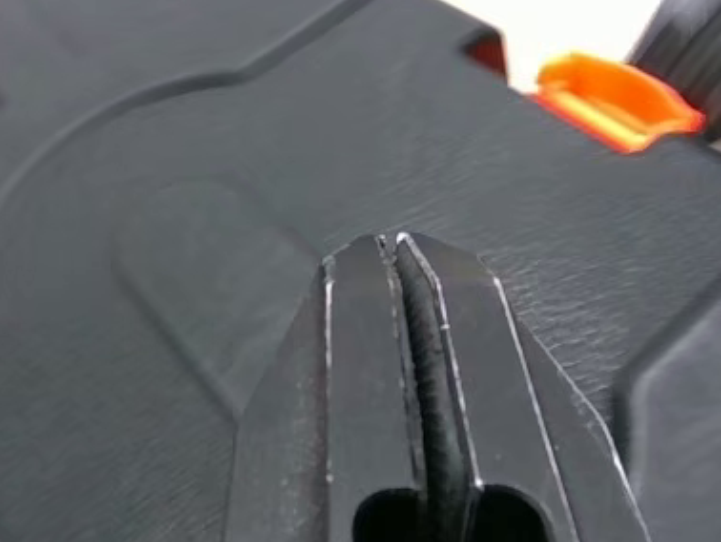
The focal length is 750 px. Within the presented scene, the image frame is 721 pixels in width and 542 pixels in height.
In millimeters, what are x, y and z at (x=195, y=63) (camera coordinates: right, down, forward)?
(-37, -47, 170)

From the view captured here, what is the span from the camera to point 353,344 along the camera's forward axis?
6.6 cm

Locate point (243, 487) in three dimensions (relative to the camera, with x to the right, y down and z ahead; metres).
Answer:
(-0.009, 0.017, 0.057)

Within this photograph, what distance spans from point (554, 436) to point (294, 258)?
0.232 ft

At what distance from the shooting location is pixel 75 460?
11.5 centimetres

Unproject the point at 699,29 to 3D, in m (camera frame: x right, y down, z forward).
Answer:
(0.069, -0.049, 0.153)

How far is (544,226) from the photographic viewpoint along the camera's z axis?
0.414ft

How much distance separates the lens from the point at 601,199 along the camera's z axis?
0.418ft

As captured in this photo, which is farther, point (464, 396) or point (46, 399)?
point (46, 399)

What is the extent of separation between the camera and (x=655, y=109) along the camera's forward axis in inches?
5.44

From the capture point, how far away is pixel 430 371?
0.067 meters

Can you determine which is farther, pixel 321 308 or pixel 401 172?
pixel 401 172

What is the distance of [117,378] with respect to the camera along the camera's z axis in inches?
4.76

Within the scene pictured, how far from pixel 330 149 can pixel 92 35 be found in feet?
0.276

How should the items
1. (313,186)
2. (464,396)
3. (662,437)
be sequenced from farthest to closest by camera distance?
(313,186), (662,437), (464,396)

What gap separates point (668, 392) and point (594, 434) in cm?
5.3

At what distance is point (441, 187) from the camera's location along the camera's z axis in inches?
5.28

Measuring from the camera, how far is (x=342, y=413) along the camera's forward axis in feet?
0.197

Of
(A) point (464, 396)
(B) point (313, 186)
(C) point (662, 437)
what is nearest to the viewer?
(A) point (464, 396)

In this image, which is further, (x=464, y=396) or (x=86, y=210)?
(x=86, y=210)

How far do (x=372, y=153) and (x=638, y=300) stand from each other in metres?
0.055

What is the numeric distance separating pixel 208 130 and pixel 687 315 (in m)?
0.098

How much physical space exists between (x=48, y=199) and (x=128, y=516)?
0.074 metres
